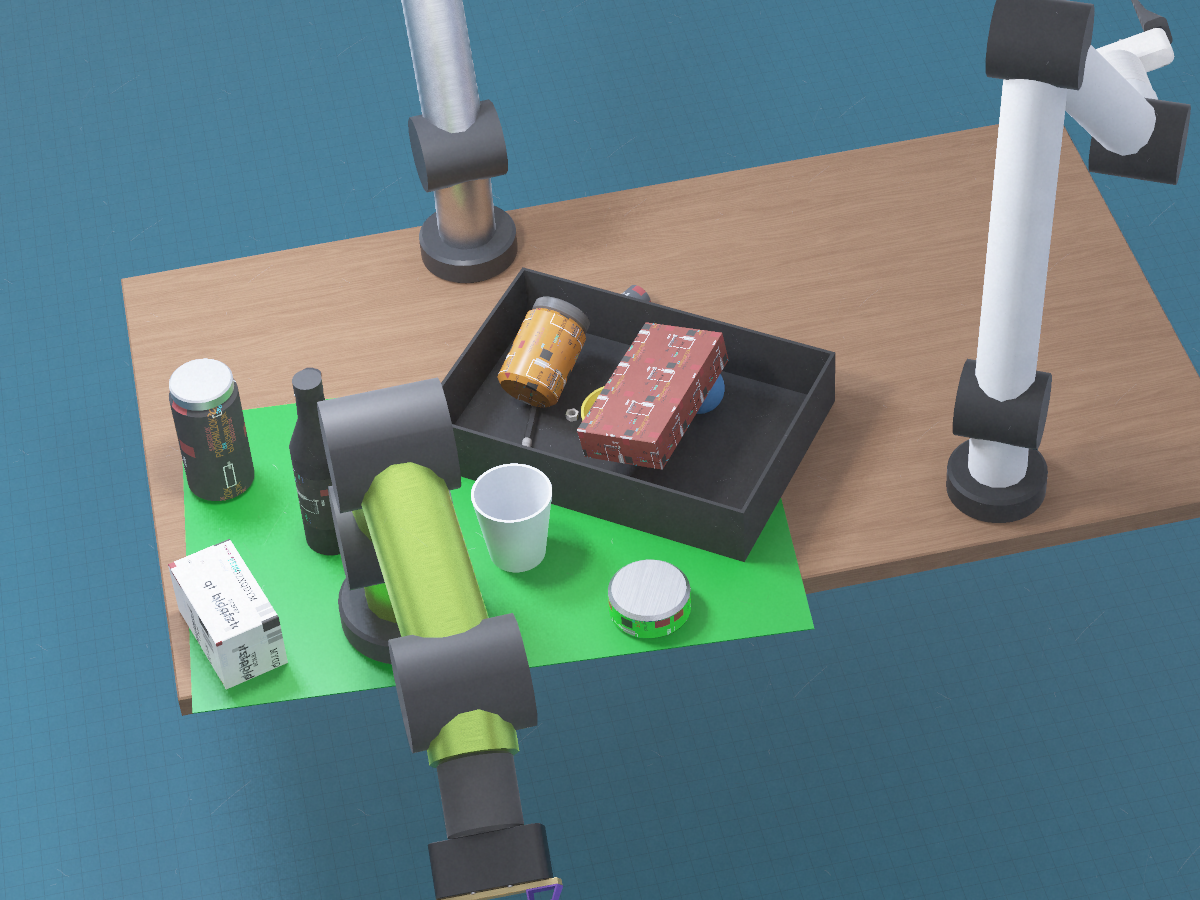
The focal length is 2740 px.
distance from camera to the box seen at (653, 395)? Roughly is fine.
approximately 2.9 meters
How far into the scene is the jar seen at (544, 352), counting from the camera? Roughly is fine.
approximately 3.0 meters
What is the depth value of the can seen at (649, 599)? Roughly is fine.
approximately 2.8 meters
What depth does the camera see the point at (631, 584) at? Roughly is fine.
approximately 2.8 meters
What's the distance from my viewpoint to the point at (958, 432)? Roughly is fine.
approximately 2.8 meters
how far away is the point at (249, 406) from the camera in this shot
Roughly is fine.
approximately 3.1 meters
